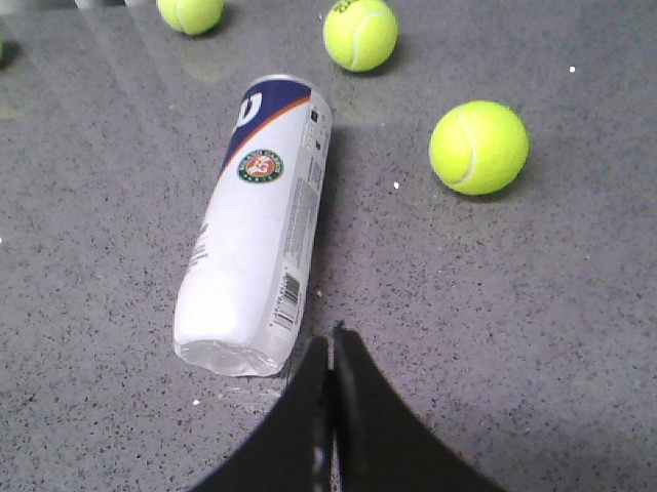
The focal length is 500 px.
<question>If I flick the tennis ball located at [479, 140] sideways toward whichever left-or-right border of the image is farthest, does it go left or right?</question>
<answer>Left</answer>
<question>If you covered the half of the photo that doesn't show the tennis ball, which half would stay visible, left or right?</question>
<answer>Right</answer>
